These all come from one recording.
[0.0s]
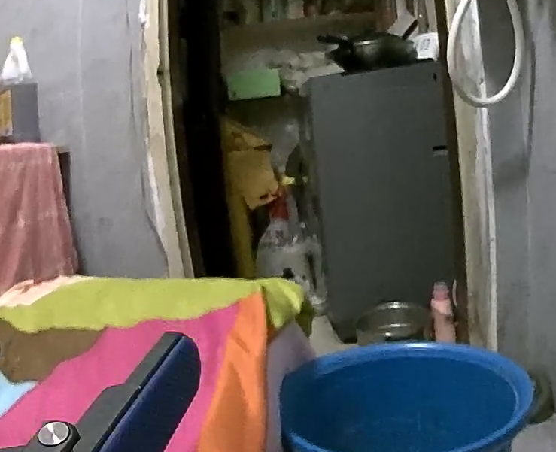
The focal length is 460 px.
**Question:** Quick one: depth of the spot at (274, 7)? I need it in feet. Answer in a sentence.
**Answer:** The distance between the lens and the spot at (274, 7) is 6.9 feet.

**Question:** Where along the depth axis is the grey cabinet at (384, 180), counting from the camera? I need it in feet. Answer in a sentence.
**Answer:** The range from the camera to the grey cabinet at (384, 180) is 4.4 feet.

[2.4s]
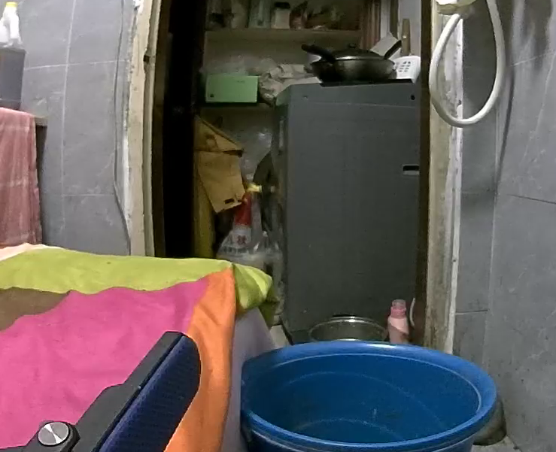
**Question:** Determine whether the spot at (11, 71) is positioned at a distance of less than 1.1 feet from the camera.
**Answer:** nope

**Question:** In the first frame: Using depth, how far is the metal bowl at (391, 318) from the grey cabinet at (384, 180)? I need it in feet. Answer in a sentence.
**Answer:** Measured point to point, the metal bowl at (391, 318) and the grey cabinet at (384, 180) are 1.4 feet apart.

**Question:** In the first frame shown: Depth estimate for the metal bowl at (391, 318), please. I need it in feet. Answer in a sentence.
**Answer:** The metal bowl at (391, 318) has a depth from the camera of 4.4 feet.

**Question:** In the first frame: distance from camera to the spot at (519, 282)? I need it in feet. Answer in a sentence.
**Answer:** The camera sees the spot at (519, 282) at a depth of 3.2 feet.

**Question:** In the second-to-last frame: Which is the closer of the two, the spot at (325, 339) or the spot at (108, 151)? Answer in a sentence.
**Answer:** Between the spot at (325, 339) and the spot at (108, 151), the one closer to the camera is the spot at (108, 151).

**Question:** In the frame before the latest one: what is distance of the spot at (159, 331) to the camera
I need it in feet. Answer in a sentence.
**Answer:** The camera sees the spot at (159, 331) at a depth of 1.5 feet.

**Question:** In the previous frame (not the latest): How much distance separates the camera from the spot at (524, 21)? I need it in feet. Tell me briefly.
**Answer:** The depth of the spot at (524, 21) is 2.7 feet.

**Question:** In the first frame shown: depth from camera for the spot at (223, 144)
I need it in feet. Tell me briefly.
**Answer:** The camera depth at the spot at (223, 144) is 6.1 feet.

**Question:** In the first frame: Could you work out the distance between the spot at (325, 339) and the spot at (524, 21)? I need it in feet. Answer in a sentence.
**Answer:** From the spot at (325, 339) to the spot at (524, 21) it is 3.7 feet.

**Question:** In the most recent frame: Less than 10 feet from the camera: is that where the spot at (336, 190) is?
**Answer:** yep

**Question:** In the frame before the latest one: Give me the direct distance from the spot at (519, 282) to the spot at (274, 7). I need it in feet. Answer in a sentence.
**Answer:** The real-world distance between the spot at (519, 282) and the spot at (274, 7) is approximately 5.7 feet.

